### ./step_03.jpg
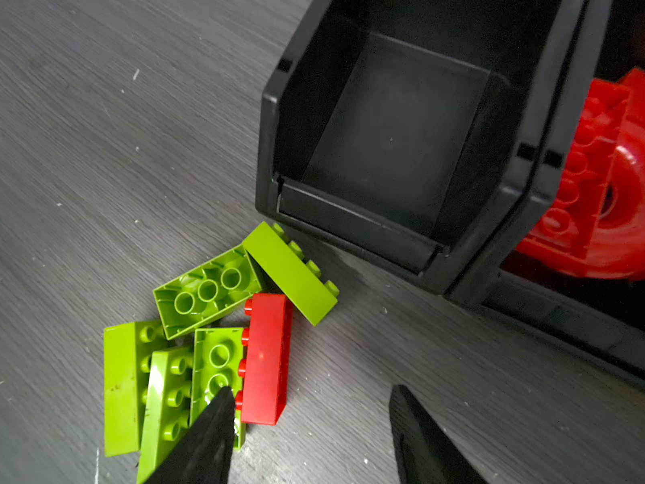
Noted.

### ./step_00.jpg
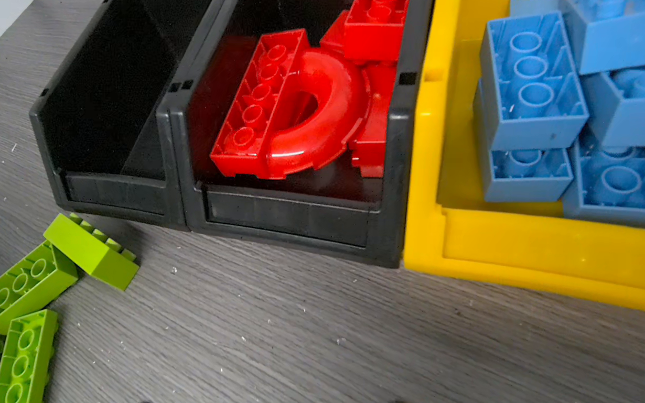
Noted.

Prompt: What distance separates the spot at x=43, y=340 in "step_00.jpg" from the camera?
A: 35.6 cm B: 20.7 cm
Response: B

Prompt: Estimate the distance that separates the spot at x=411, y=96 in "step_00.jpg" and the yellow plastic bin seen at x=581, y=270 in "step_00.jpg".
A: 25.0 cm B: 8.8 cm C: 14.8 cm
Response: B

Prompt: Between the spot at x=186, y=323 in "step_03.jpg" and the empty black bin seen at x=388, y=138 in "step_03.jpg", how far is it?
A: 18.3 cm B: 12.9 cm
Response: A

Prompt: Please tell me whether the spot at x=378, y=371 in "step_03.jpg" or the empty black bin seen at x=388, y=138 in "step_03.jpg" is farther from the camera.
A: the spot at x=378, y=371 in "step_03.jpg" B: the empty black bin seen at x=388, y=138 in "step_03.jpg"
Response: B

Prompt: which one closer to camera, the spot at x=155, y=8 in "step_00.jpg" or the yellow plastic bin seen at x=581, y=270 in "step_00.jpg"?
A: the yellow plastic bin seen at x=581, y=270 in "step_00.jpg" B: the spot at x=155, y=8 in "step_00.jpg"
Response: A

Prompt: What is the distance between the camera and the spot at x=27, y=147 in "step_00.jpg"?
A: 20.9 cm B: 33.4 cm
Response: B

